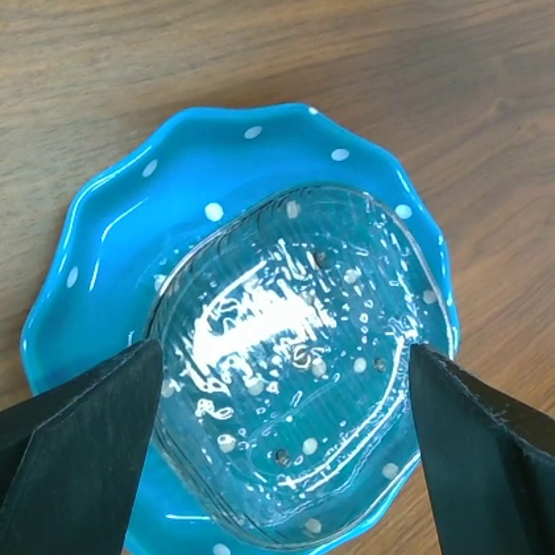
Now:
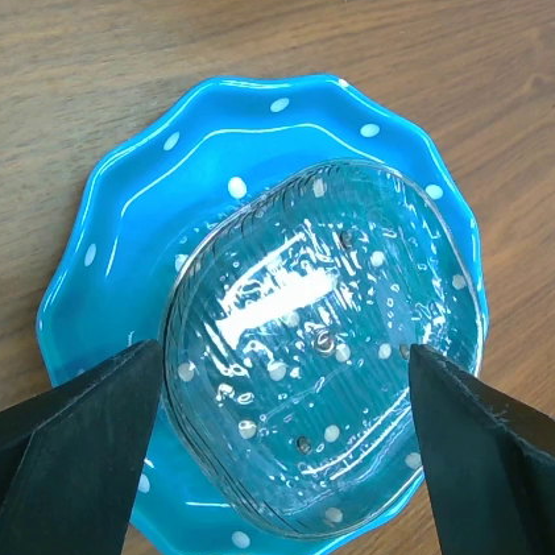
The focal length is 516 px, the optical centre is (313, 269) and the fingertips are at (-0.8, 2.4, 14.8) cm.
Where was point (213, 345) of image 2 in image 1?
[192, 362]
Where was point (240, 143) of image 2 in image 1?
[216, 168]
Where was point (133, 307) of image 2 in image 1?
[114, 326]
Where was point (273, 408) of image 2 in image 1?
[252, 422]
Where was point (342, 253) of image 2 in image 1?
[316, 272]
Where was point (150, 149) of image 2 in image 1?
[130, 176]
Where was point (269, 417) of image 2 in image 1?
[248, 431]
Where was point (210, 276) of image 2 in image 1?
[188, 295]
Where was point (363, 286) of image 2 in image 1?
[337, 303]
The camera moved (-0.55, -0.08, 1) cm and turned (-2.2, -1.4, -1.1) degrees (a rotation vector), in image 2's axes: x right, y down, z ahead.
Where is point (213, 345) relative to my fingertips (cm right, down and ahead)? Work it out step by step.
Same point in image 1: (192, 362)
Lens distortion: small
Corrected for the turn = (192, 362) rotated by (2.2, 1.4, 1.1) degrees = (204, 339)
Shift in x = 204 − 213 = -9 px, too small to triangulate
Depth by eye ≈ 16.2 cm
Right of the camera = (x − centre x) × depth / focal length = (213 − 313) × 16.2 / 516 = -3.1 cm
Down from the camera = (y − centre y) × depth / focal length = (345 − 269) × 16.2 / 516 = 2.4 cm
Offset = (right, down, depth) − fingertips = (-3.1, 2.4, 16.2) − (-0.8, 2.4, 14.8) = (-2.3, 0.0, 1.4) cm
Is that point where the fingertips would close? maybe
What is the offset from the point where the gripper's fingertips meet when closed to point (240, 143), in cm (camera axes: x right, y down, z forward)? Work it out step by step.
Same point in image 1: (216, 168)
Lens distortion: small
Corrected for the turn = (216, 168) rotated by (2.2, 1.4, 1.1) degrees = (230, 146)
Shift in x = 230 − 240 = -10 px
Pixels from centre = 230 − 313 = -83 px
Depth = (focal length × move right − pixels from centre × move ahead) / shift = (516 × (-0.55) − (-83) × 1) / (-10) = (-283.8 − (-83)) / (-10) = -200.8 / (-10) = 20.1 cm
Right of the camera = (x − centre x) × depth / focal length = (240 − 313) × 20.1 / 516 = -2.8 cm
Down from the camera = (y − centre y) × depth / focal length = (143 − 269) × 20.1 / 516 = -4.9 cm
Offset = (right, down, depth) − fingertips = (-2.8, -4.9, 20.1) − (-0.8, 2.4, 14.8) = (-2.0, -7.3, 5.3) cm
Is that point where the fingertips would close? no
